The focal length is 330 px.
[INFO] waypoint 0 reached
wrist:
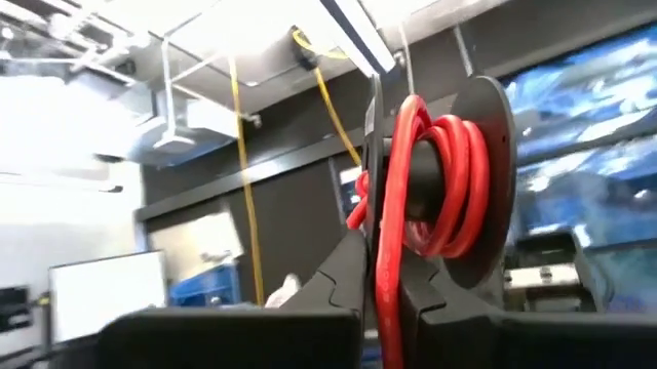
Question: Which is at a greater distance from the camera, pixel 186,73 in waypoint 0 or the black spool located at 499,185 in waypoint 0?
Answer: pixel 186,73 in waypoint 0

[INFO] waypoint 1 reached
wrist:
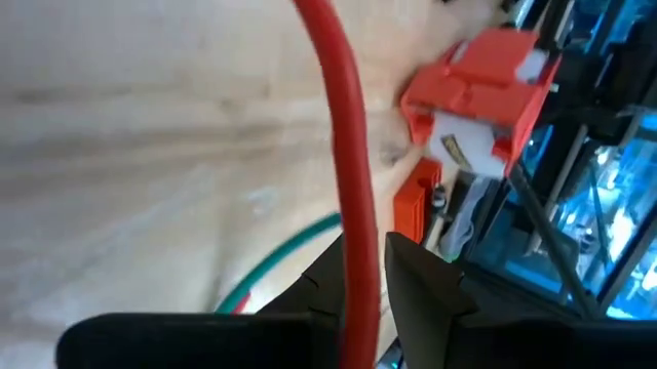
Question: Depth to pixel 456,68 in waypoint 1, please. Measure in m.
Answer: ~0.17 metres

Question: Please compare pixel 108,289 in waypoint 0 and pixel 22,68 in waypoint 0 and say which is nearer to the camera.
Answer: pixel 22,68 in waypoint 0

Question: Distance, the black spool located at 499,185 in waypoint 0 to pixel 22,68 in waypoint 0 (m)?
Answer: ~3.59 metres

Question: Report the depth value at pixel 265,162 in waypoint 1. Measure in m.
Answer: ~0.11 metres

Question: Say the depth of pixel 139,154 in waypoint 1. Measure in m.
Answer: ~0.07 metres

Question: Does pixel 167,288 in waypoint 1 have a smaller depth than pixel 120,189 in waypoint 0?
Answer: yes

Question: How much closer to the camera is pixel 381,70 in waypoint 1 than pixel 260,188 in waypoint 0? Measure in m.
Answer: 3.90 metres

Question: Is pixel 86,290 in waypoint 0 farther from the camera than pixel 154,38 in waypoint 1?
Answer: yes

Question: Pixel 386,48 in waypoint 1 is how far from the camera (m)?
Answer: ~0.14 metres

